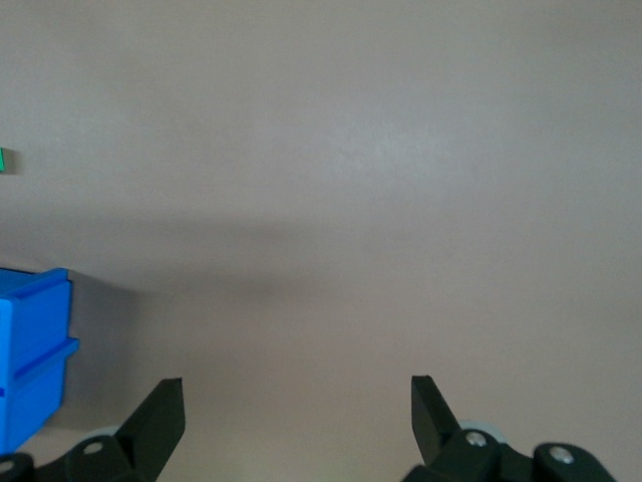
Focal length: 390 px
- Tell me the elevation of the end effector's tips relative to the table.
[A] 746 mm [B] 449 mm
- [B]
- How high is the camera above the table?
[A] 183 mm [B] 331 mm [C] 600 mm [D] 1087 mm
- [C]
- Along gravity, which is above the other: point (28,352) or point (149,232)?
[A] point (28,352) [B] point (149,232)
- [A]
